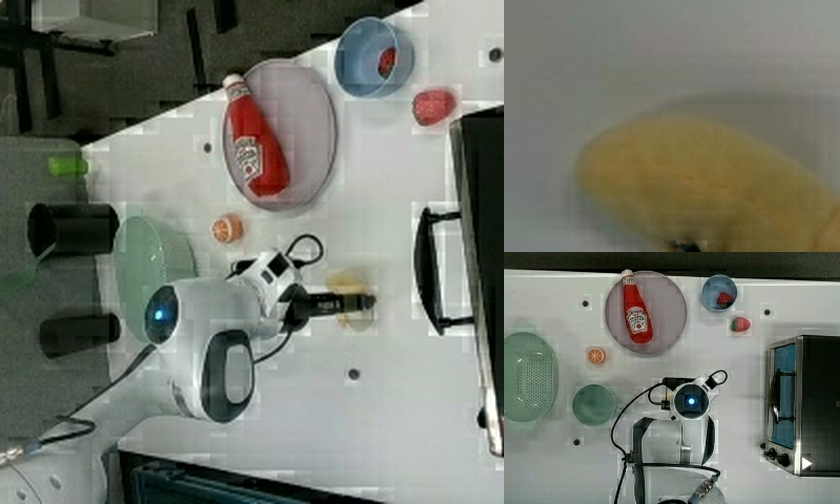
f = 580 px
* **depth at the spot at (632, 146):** 17.2 centimeters
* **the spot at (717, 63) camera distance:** 17.8 centimeters
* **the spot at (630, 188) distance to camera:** 16.9 centimeters
